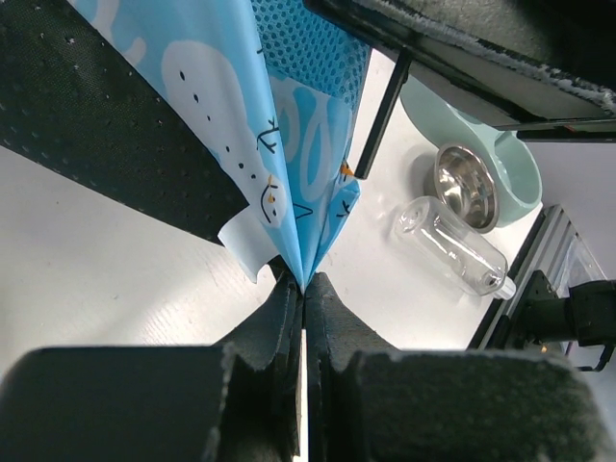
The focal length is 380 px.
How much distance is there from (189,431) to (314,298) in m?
0.09

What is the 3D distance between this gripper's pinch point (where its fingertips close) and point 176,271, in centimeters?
19.6

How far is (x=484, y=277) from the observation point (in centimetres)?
48.0

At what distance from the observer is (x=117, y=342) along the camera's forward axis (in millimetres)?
276

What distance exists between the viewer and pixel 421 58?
99mm

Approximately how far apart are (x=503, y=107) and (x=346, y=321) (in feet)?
0.25

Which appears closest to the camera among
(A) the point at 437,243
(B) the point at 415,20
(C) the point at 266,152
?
(B) the point at 415,20

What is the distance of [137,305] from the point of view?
289mm

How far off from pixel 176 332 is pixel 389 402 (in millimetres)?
299

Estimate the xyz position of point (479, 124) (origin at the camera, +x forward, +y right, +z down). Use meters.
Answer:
(0.545, 0.245, -0.163)

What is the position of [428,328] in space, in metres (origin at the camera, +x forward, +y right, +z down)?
(0.458, 0.143, 0.111)

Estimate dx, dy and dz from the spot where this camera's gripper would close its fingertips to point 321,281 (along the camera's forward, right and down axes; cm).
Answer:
(-1.9, 0.5, -0.2)

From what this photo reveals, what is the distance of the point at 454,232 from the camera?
0.44 meters

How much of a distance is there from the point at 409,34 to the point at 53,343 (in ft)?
0.93

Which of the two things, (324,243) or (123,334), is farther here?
(123,334)

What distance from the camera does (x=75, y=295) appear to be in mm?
268

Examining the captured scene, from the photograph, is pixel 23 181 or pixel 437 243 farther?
pixel 437 243

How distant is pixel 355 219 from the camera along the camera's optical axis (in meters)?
0.44

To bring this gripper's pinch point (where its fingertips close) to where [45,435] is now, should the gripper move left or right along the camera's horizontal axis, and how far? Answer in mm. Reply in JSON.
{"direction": "left", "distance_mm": 19}

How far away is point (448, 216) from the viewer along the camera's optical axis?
0.44m

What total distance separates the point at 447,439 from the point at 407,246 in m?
0.46

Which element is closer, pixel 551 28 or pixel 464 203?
pixel 551 28

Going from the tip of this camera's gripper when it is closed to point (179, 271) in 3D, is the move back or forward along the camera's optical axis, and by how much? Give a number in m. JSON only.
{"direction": "forward", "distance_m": 0.164}

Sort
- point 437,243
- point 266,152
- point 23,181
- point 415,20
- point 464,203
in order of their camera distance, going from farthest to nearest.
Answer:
point 464,203
point 437,243
point 23,181
point 266,152
point 415,20

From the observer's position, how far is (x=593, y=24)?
88 mm

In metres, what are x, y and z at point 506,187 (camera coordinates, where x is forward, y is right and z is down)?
(0.541, 0.282, -0.072)

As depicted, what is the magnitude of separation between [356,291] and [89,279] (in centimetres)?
25.3
